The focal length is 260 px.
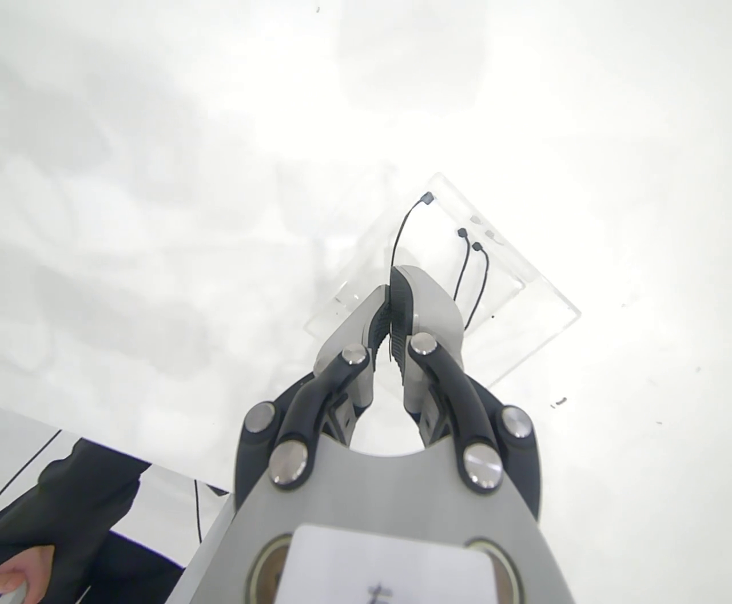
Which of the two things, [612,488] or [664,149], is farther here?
[612,488]

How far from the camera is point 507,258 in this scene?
15.0 centimetres

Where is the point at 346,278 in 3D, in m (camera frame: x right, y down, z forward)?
(-0.025, -0.002, 0.156)

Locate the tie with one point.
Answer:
(400, 234)

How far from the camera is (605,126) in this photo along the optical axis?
0.129m

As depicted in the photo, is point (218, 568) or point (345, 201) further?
point (345, 201)

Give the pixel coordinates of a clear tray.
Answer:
(549, 304)

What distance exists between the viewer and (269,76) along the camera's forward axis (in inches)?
4.95

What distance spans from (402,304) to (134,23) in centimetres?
18.4

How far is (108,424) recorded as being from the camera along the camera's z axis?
194 millimetres

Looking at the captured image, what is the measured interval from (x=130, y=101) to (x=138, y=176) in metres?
0.036

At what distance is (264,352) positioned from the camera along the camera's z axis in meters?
0.173

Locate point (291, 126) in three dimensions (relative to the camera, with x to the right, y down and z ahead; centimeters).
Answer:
(-5.0, -8.1, 13.2)

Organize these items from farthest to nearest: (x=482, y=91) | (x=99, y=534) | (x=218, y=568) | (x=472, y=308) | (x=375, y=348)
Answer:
(x=99, y=534) > (x=472, y=308) > (x=482, y=91) > (x=375, y=348) > (x=218, y=568)

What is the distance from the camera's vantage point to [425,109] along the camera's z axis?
0.128 m

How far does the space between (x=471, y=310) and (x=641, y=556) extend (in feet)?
0.991

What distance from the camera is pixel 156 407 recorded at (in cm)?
18.8

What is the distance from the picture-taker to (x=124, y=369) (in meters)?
0.179

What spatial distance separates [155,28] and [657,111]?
0.247 metres
